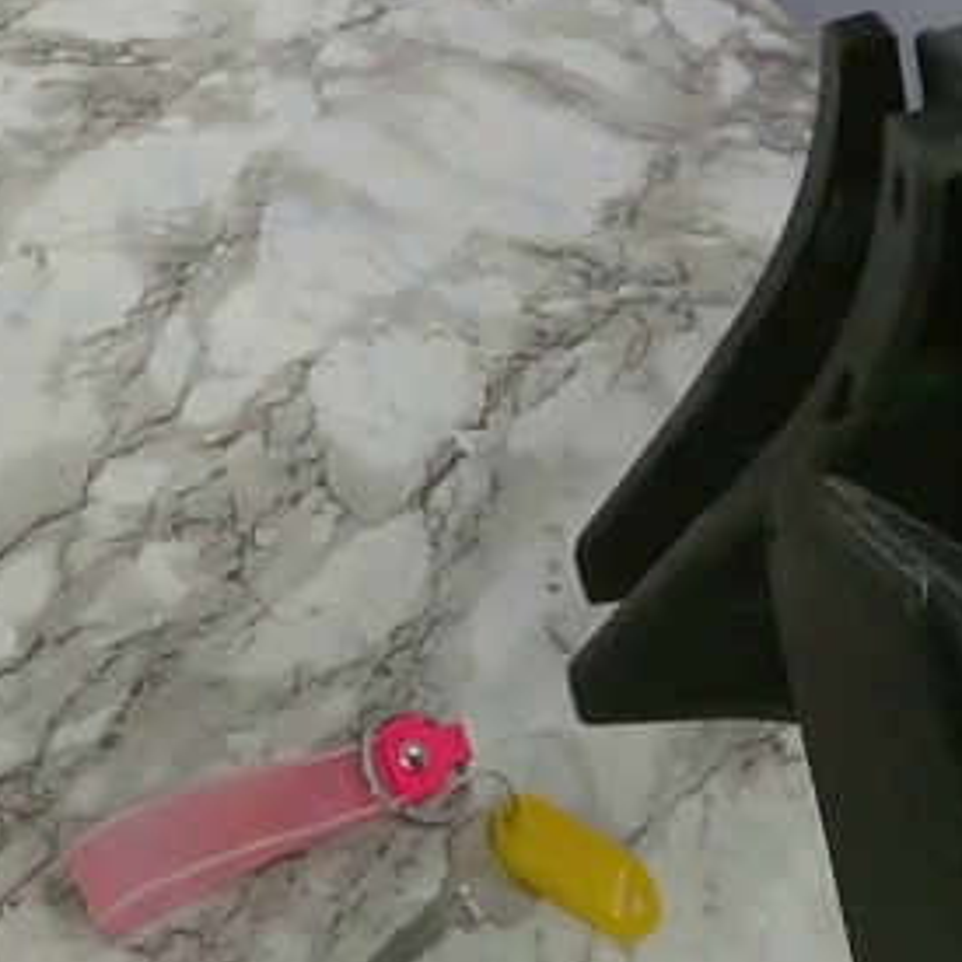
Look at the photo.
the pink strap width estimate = 21 mm
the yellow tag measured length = 49 mm
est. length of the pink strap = 69 mm
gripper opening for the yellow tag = 21 mm
